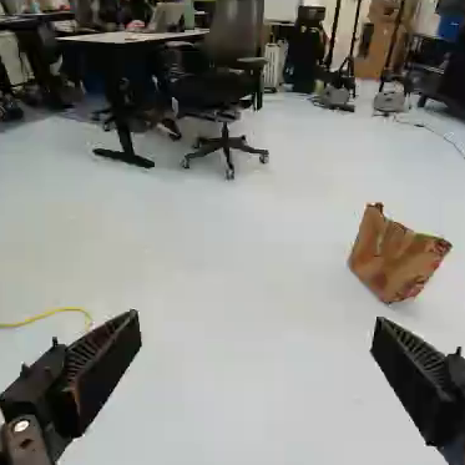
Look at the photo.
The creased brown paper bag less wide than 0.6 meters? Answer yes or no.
yes
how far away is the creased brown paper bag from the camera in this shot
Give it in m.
1.24 meters
